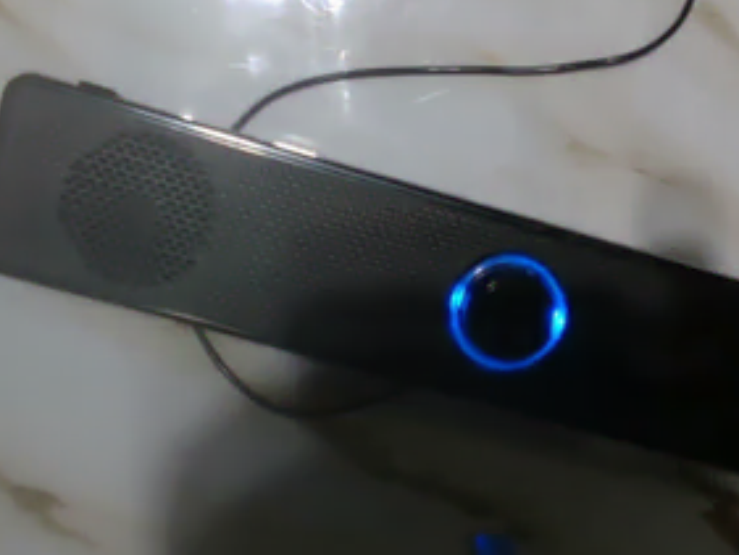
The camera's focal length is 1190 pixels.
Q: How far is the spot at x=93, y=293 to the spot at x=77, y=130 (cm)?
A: 4.7 centimeters.
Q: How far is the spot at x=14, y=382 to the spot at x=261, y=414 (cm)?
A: 8.5 centimeters.
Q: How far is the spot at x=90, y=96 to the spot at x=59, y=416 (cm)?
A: 12.6 centimeters.
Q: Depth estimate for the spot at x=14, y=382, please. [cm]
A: 41.7 centimeters.
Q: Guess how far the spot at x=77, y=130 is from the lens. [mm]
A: 348 millimeters.
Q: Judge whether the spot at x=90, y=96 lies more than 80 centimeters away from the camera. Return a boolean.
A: False
